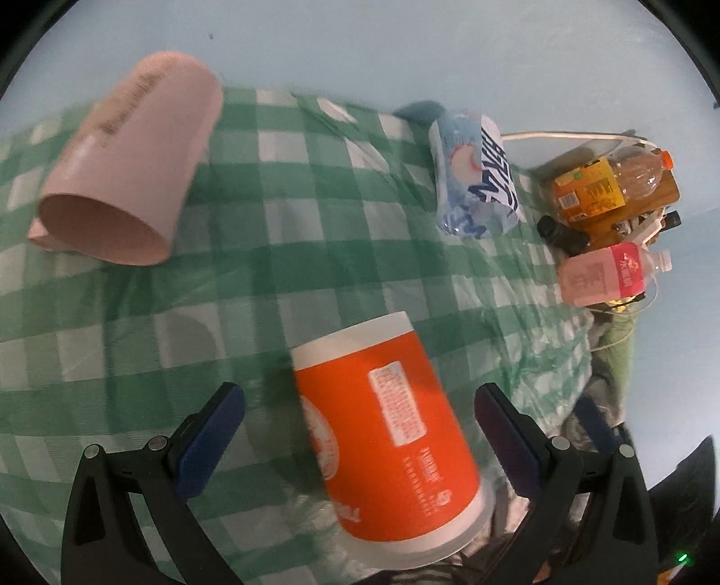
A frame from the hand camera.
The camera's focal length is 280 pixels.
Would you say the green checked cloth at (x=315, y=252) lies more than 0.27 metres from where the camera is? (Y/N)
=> N
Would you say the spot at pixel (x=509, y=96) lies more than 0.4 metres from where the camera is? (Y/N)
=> N
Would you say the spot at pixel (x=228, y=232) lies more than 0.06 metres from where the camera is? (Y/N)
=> Y
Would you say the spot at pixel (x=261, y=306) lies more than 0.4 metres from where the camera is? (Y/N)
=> N
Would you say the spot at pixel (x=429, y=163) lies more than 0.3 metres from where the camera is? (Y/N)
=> N
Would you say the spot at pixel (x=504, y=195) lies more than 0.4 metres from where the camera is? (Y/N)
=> N
